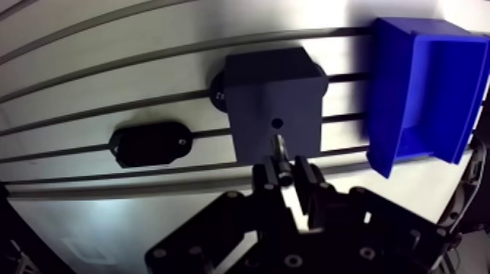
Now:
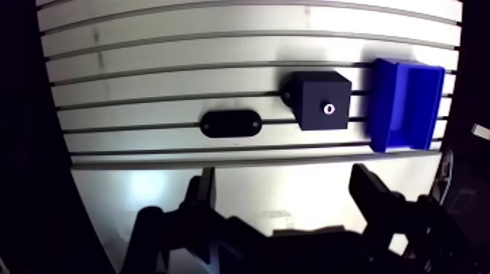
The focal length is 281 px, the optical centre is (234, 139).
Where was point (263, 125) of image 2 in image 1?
[196, 139]
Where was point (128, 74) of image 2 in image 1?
[19, 94]
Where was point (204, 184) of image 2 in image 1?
on the gripper
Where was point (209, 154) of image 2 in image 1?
[140, 178]
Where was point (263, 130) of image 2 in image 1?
[197, 146]
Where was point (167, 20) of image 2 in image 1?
[34, 17]
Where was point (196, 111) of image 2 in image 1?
[103, 130]
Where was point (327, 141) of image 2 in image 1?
hidden
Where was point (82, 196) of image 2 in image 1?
[29, 224]
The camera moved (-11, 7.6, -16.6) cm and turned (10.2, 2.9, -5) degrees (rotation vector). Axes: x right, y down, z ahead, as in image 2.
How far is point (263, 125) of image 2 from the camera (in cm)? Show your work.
Match in image 1: (196, 139)
Lens distortion: small
With the camera's turn undone = (196, 139) rotated by (-10.2, -2.9, 5) degrees = (179, 186)
Disparity in x = 179 − 263 = -84 px
Pixels from centre = 179 − 234 = -55 px
Depth = (focal length × move right − pixels from centre × move ahead) / disparity = (281 × (-11) − (-55) × (-16.6)) / (-84) = (-3091 − 913) / (-84) = -4004 / (-84) = 47.7 cm
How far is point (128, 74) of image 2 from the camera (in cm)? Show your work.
Match in image 1: (19, 94)
Lens distortion: too large to triangulate
Estimated depth ≈ 44.0 cm
